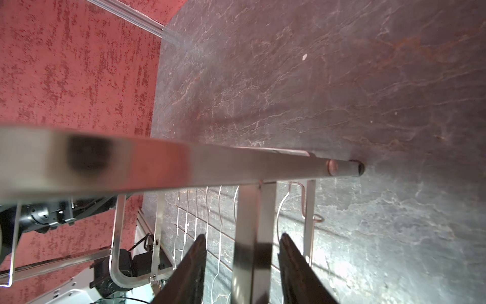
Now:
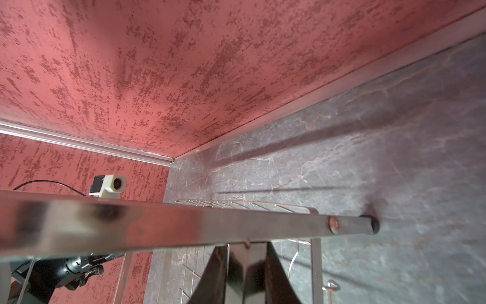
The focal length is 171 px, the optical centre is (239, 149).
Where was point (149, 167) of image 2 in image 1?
[138, 31]
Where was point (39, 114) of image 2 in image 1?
out of view
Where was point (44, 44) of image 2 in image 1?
out of view
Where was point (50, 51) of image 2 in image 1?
out of view
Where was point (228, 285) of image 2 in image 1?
moved
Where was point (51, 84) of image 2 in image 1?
out of view
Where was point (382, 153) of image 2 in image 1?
out of view
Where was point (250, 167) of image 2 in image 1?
out of view
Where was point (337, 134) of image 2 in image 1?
out of view
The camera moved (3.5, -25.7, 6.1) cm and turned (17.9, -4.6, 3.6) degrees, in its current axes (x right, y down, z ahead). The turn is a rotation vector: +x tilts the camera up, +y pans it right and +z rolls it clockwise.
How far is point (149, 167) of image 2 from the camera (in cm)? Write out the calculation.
Same point in image 1: (138, 31)
Lens distortion: small, but non-square pixels can throw off triangulation
Estimated depth ≈ 77.0 cm
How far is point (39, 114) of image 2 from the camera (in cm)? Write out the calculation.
Same point in image 1: out of view, so can't triangulate
Estimated depth ≈ 39.8 cm
